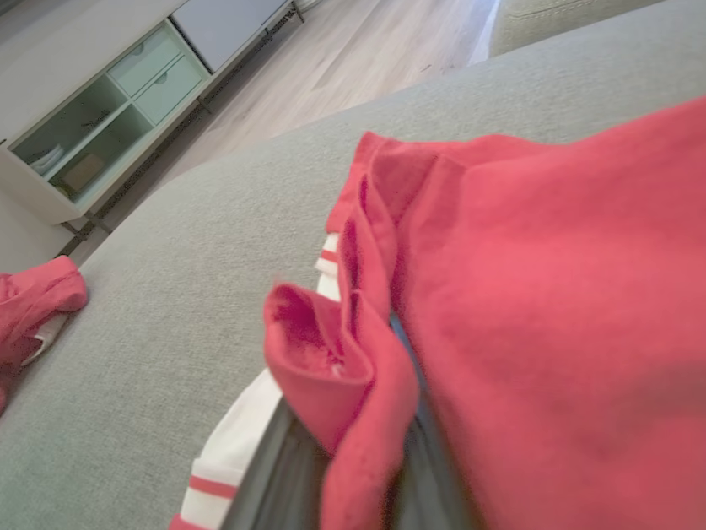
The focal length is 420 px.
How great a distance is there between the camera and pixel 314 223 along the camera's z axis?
22.4 centimetres

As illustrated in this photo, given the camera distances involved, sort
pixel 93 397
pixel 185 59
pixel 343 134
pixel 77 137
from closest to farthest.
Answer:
1. pixel 93 397
2. pixel 343 134
3. pixel 77 137
4. pixel 185 59

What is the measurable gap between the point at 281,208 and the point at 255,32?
255.5 cm

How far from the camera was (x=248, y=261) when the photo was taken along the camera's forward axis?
0.235 m

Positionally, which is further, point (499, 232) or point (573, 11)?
point (573, 11)

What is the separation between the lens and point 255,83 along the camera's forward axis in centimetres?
228.9

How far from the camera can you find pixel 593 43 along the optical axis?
0.219 meters

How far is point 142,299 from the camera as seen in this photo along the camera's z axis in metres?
0.284

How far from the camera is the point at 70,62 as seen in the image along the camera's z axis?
1.981 m

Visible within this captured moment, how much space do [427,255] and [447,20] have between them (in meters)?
1.601

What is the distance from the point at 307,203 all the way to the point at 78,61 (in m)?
2.399

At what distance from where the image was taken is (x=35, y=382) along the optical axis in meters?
0.298

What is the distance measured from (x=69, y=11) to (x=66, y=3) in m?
0.033

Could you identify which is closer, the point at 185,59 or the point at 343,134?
the point at 343,134

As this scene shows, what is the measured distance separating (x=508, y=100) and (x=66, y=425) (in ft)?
0.992

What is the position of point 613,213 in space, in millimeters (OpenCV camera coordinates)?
(66, -13, 105)

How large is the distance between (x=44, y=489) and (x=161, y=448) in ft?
0.307

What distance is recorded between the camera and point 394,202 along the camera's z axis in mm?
134

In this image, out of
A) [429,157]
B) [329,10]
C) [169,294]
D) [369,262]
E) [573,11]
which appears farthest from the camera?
[329,10]

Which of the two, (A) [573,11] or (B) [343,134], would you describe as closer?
(B) [343,134]

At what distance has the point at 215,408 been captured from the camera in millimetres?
171

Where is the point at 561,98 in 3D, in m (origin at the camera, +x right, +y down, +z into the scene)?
(0.095, -0.076, 0.191)

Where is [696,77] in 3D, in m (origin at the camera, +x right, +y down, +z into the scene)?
(0.130, -0.071, 0.156)
